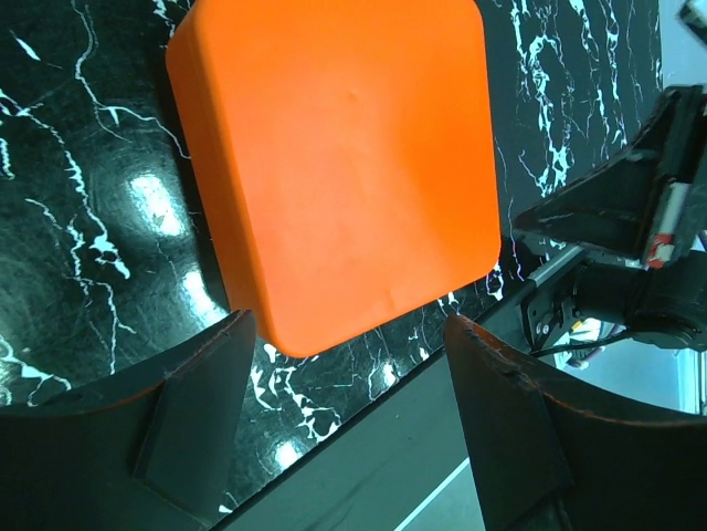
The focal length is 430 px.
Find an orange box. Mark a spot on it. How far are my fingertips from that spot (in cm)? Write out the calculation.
Where the fingertips would meet: at (349, 325), depth ≈ 14.9 cm
Orange box: at (337, 116), depth ≈ 21.9 cm
Ahead = object depth - fingertip depth = 21.9 - 14.9 = 7.0 cm
Right of the fingertips ≈ -0.7 cm
Down from the fingertips ≈ -9.7 cm
Straight-line distance = √(ahead² + right² + down²) = √(7.0² + (-0.7)² + (-9.7)²) = 12.0 cm
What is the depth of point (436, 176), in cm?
26.1
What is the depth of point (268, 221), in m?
0.207
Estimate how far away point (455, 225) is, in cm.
27.5
